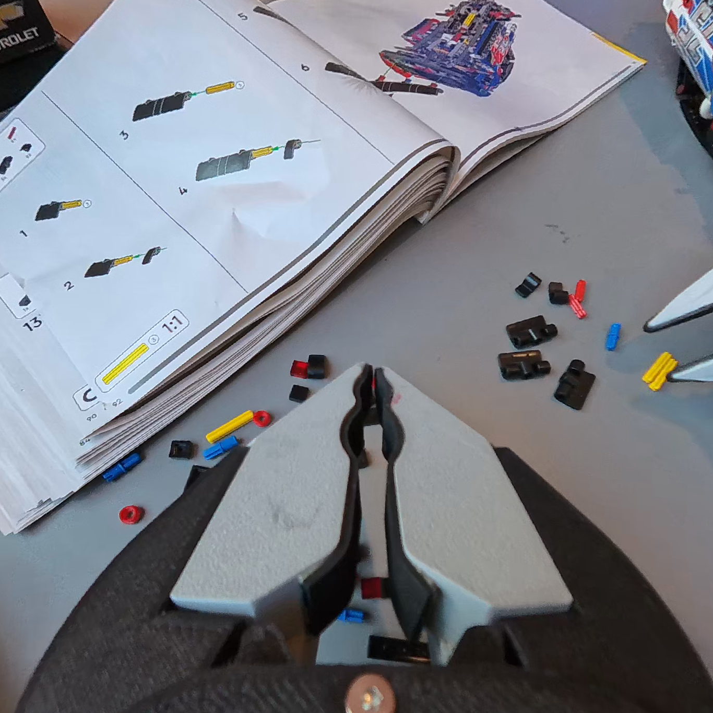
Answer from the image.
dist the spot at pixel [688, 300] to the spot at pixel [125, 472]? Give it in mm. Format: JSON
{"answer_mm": 269}

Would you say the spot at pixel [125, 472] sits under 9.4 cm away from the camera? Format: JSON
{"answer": false}

